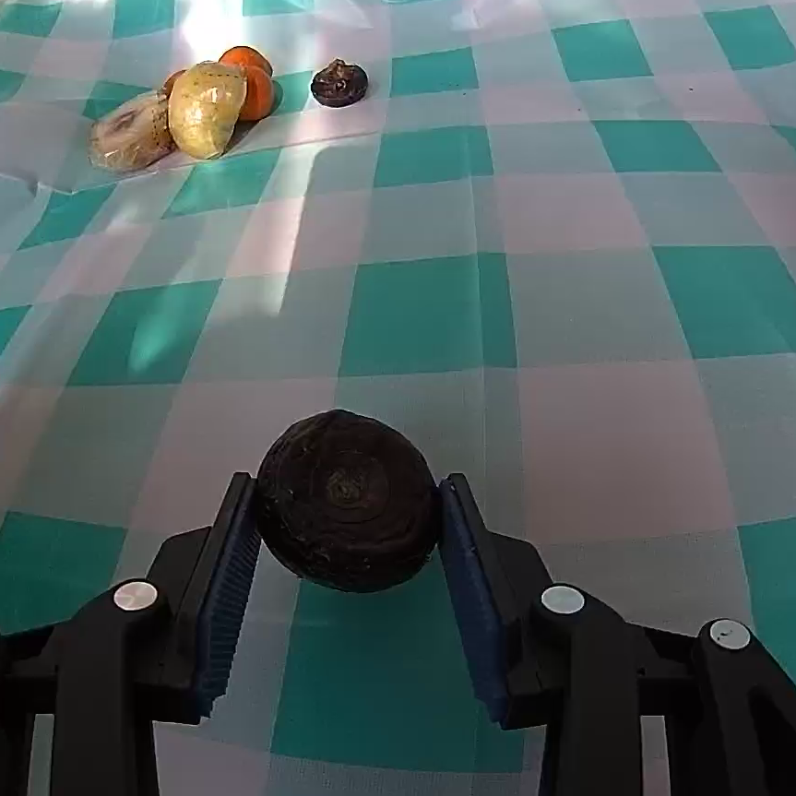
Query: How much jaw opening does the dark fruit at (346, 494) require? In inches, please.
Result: My estimate is 1.4 in.
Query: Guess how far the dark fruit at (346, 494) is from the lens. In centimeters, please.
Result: 11.2 cm from the camera.
